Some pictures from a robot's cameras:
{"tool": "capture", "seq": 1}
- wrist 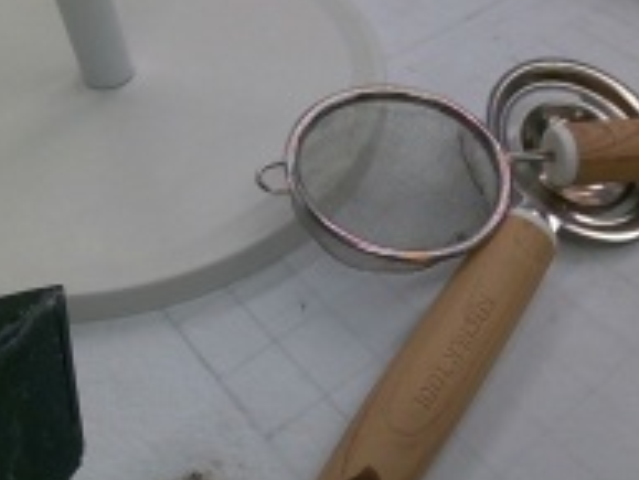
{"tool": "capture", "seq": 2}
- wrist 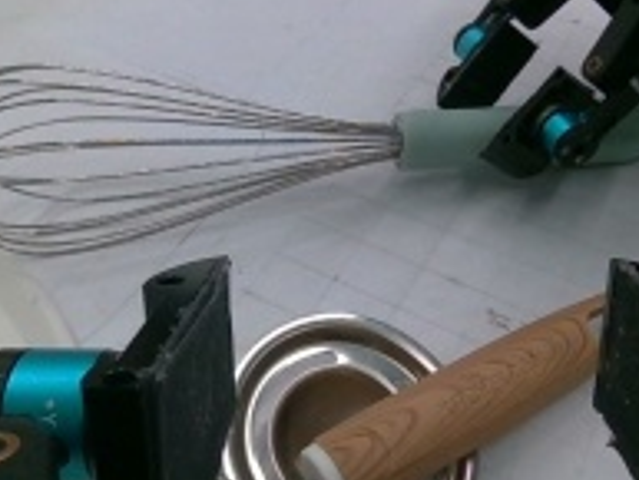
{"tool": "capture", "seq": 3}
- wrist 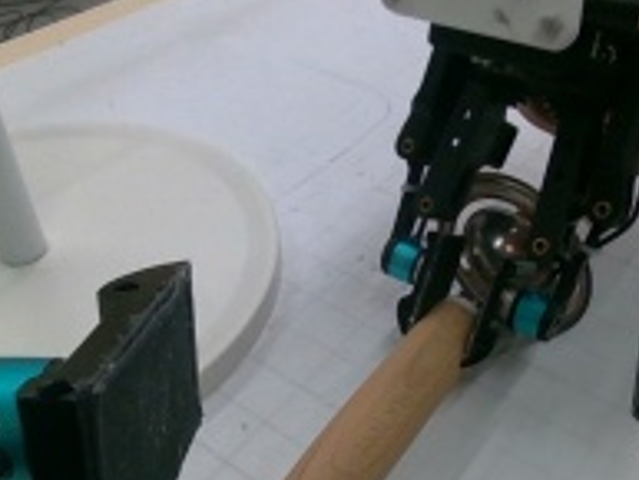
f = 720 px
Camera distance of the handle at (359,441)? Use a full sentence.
The distance from the camera to the handle at (359,441) is 20.5cm.
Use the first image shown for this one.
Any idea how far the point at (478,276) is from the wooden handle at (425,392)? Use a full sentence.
The 3D distance between the point at (478,276) and the wooden handle at (425,392) comes to 3.9cm.
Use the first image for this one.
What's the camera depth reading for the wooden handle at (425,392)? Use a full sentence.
The wooden handle at (425,392) sits 17.7cm from the camera.
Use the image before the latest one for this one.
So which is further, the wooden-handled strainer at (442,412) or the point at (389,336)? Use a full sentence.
Of the pair the wooden-handled strainer at (442,412) and the point at (389,336), the one farther out is the point at (389,336).
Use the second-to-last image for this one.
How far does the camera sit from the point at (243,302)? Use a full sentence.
The camera sees the point at (243,302) at a depth of 23.8cm.
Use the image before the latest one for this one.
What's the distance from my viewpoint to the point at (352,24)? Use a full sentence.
From where the picture was taken, the point at (352,24) is about 34.9cm away.
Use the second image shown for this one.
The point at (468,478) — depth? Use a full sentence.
The point at (468,478) is at a depth of 18.8cm.
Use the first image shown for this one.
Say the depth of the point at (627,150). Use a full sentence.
The photo places the point at (627,150) at a depth of 22.4cm.
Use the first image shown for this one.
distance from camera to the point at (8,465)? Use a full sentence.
From the lens, the point at (8,465) is about 7.6cm away.
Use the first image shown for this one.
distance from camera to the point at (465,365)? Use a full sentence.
Relative to the camera, the point at (465,365) sits at a depth of 18.3cm.
